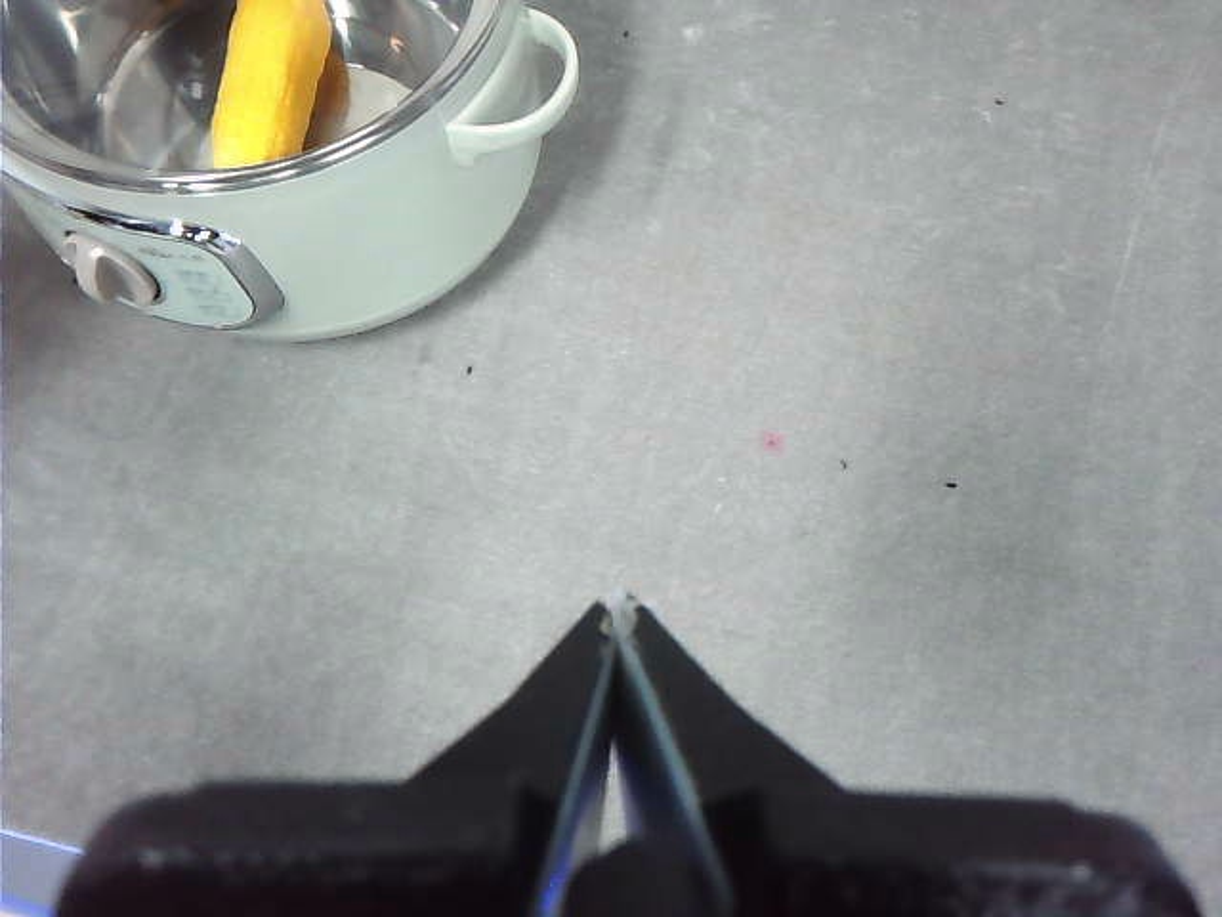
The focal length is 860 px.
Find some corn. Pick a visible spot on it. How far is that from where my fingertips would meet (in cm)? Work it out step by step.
Where the fingertips would meet: at (625, 622), depth ≈ 13.4 cm
Corn: at (268, 75), depth ≈ 40.0 cm
Ahead = object depth − fingertip depth = 40.0 − 13.4 = 26.6 cm
Right of the fingertips ≈ -16.5 cm
Down from the fingertips ≈ -20.2 cm
Total distance = √(ahead² + right² + down²) = √(26.6² + (-16.5)² + (-20.2)²) = 37.3 cm
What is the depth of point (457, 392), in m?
0.44
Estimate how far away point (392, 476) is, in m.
0.43
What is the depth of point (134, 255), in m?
0.35
